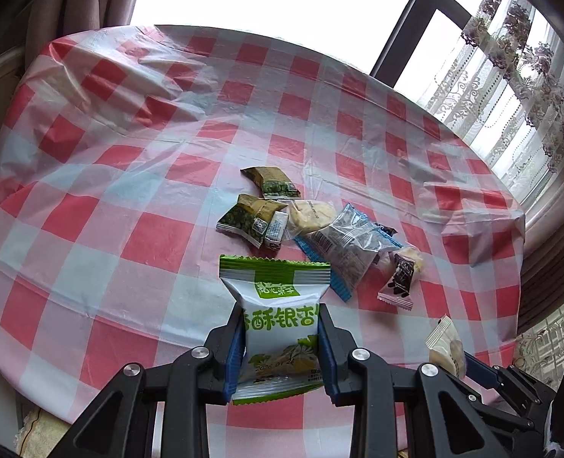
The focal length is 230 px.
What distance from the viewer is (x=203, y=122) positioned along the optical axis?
1.118ft

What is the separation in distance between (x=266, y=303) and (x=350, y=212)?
0.594 ft

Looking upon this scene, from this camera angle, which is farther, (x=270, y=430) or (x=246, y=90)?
(x=246, y=90)

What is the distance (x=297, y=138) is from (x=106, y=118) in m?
0.311

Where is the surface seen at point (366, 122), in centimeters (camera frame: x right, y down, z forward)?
(17.3, -22.3, 42.7)

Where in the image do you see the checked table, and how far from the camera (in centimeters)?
(131, 232), 18.4 centimeters

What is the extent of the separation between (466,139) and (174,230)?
2.753ft

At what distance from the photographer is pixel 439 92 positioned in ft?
1.681

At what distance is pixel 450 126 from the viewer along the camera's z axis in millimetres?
566

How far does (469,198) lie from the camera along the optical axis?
357 mm

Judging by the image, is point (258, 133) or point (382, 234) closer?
point (382, 234)

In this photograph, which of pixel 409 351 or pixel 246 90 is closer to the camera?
pixel 409 351

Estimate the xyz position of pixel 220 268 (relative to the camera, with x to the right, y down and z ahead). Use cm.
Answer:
(-2.8, 1.8, 10.5)

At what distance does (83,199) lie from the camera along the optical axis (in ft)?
0.604

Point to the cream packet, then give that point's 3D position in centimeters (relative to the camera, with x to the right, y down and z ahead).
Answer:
(444,346), at (12.8, 8.8, 13.2)

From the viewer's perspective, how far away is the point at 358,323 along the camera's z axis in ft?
0.656

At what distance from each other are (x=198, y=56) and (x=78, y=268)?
440 millimetres

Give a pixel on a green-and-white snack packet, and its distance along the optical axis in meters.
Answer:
(279, 286), 0.110 meters

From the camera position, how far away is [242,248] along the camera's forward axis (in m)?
0.214

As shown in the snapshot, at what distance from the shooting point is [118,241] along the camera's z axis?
174mm
